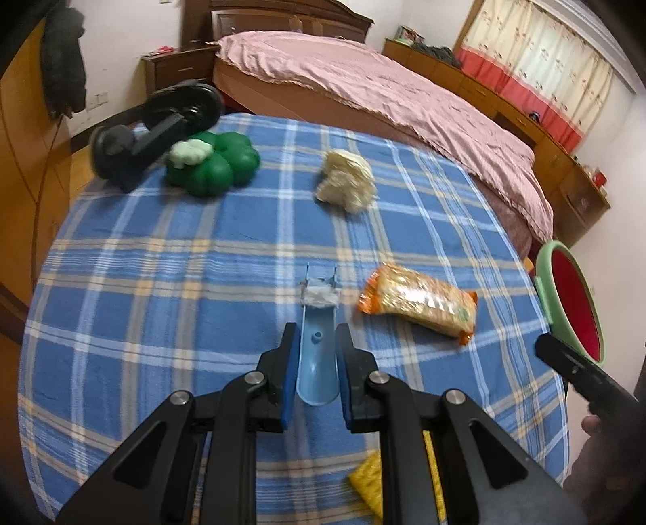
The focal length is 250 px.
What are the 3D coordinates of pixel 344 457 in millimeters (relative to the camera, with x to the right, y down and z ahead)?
(14, 114, 116)

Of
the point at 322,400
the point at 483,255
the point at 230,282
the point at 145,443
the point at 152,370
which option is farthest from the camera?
the point at 483,255

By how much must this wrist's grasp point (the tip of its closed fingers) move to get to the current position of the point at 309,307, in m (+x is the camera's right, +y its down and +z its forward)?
(-0.005, -0.014, -0.004)

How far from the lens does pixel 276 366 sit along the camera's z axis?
3.22 inches

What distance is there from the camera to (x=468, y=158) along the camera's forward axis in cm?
64.5

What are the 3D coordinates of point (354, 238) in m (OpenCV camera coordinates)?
(0.030, -0.025, 0.213)

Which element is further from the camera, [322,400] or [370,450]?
[370,450]

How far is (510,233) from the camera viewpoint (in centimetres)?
61.7

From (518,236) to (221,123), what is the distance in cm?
84.3

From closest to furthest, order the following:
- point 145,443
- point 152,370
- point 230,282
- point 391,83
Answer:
1. point 145,443
2. point 152,370
3. point 230,282
4. point 391,83

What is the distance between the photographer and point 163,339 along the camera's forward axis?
0.131 meters

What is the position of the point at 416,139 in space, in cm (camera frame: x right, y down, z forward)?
(31.5, -42.0, 69.5)

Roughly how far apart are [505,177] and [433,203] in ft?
1.949

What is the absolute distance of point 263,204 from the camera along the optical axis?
0.694 feet

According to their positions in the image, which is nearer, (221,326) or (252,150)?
(221,326)

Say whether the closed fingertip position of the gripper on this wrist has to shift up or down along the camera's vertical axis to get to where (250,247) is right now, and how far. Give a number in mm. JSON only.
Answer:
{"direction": "up", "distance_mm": 50}

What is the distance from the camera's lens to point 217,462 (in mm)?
40

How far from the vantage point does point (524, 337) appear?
0.639 ft

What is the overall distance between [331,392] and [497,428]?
2.78 inches

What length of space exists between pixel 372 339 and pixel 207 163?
196 mm

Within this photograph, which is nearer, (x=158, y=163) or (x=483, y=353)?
(x=483, y=353)

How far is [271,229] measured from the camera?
0.650ft

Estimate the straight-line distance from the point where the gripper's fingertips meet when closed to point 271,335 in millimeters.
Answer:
38

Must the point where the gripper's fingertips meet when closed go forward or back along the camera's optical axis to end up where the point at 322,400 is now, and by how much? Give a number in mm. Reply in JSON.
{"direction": "back", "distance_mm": 35}

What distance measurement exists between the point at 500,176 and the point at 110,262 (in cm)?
92.4

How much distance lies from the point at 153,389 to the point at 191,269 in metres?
0.089

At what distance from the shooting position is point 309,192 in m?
0.233
